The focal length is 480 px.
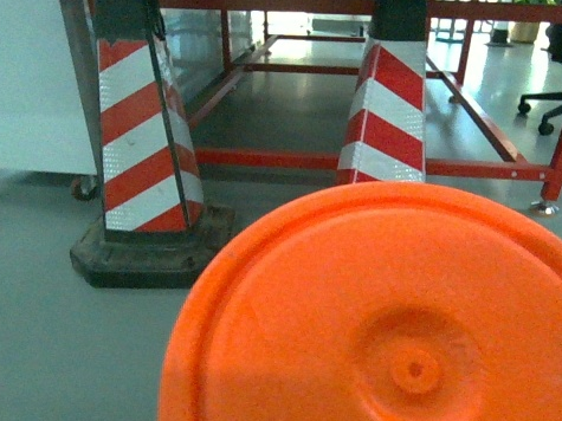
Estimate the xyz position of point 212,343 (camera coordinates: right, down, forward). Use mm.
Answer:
(-11, 22, 79)

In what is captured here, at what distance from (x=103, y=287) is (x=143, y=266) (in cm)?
11.5

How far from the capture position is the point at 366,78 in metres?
1.021

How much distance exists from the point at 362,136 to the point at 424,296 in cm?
99.3

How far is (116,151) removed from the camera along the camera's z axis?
1050 mm

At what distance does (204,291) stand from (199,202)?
1126 millimetres

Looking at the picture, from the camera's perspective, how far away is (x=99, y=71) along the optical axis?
0.993 meters

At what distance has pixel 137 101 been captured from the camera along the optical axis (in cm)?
101.4

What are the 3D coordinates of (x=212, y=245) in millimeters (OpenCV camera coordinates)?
(-161, 84, 1144)

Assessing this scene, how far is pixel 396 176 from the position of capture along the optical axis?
3.446 ft

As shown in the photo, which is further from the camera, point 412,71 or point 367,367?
point 412,71

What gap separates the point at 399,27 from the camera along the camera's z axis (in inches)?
38.21

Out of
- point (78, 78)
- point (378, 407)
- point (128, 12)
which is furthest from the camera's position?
point (78, 78)

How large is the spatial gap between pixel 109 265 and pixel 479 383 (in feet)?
3.573

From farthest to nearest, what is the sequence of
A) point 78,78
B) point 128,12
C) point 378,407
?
point 78,78
point 128,12
point 378,407

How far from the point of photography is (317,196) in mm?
79

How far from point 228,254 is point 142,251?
42.53 inches

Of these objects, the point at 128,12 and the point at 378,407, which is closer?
the point at 378,407

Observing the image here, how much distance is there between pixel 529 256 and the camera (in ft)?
0.236

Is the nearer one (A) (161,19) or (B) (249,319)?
(B) (249,319)

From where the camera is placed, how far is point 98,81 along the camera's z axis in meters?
1.005

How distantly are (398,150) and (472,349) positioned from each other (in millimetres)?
1018

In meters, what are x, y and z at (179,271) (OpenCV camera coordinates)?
(-0.223, 0.136, 1.066)
